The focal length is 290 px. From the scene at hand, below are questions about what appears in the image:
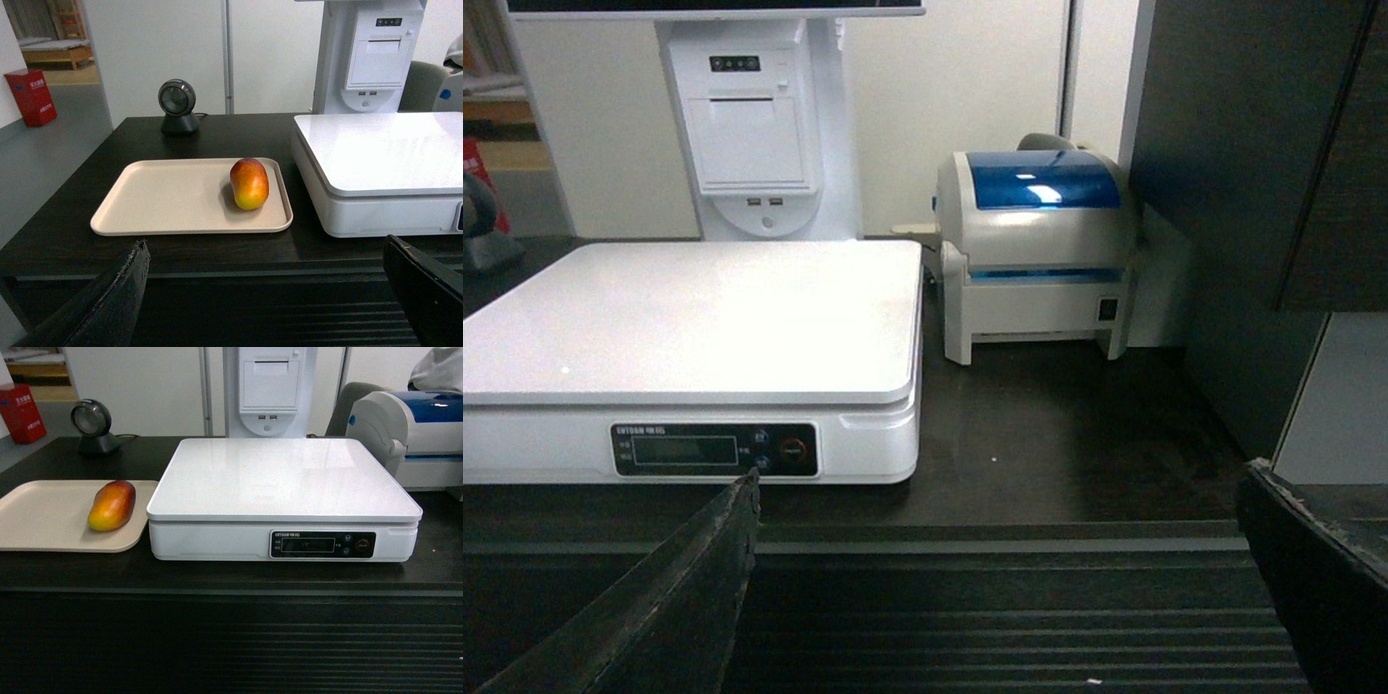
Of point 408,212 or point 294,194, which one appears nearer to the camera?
point 408,212

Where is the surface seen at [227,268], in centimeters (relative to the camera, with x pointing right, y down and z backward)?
(-1.3, 11.4, -37.3)

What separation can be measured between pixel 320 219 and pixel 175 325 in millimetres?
252

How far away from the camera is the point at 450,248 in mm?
378

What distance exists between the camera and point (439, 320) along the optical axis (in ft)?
0.230

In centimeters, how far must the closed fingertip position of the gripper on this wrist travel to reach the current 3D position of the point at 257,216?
34.8

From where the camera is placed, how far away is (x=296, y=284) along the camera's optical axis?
0.380 metres

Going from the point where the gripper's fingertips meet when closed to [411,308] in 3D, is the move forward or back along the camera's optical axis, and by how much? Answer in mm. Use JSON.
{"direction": "back", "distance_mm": 21}

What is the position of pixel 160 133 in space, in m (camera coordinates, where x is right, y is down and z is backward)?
(-0.200, -0.118, -0.750)

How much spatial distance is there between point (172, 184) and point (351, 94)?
42.2 cm

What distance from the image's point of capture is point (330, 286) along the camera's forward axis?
383mm

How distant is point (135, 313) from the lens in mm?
81

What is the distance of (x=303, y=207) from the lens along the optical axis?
1.526 ft

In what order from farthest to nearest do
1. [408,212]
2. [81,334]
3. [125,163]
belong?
[125,163] > [408,212] > [81,334]

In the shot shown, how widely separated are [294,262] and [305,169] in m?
0.168

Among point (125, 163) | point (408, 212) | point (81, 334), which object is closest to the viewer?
point (81, 334)

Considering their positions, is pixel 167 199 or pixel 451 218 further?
pixel 167 199

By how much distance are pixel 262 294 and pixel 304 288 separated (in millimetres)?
57

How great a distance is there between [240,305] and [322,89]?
0.498 meters

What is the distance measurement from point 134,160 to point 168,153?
0.076 meters

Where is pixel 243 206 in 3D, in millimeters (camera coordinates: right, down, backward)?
(8, 41, -435)

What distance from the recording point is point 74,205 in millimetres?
489

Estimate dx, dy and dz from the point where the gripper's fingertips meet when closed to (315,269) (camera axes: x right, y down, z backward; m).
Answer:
(0.092, 0.095, -0.276)

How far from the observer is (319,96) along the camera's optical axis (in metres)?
0.681

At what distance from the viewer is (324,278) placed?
0.381 metres

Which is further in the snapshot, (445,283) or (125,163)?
(125,163)

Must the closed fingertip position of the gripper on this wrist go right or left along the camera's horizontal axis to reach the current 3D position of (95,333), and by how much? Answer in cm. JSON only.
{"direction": "left", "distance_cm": 4.0}
